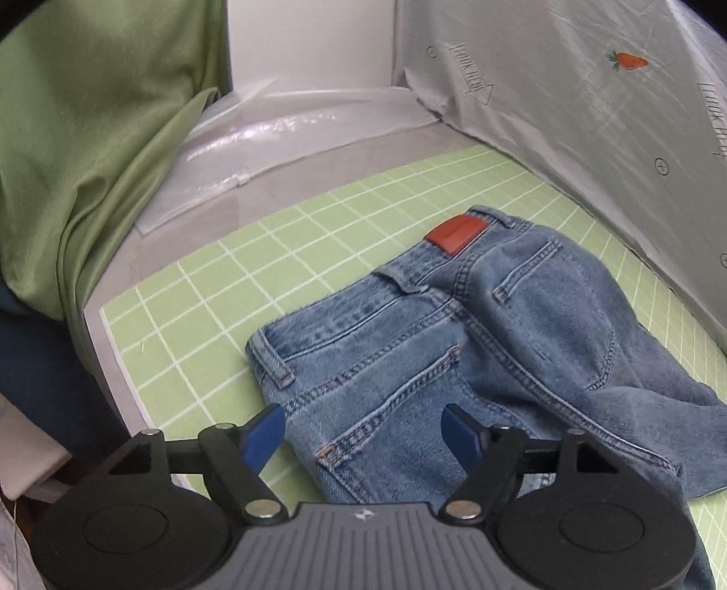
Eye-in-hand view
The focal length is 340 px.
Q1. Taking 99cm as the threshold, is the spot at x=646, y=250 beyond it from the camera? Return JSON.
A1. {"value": false}

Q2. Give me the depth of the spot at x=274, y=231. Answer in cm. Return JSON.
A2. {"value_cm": 31.9}

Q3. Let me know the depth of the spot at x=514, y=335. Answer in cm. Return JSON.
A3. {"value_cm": 23.6}

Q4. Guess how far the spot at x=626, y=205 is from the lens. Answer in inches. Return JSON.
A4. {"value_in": 16.5}

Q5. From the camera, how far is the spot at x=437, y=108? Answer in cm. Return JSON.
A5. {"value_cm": 56.5}

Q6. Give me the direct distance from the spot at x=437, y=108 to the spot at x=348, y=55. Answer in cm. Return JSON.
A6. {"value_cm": 20.8}

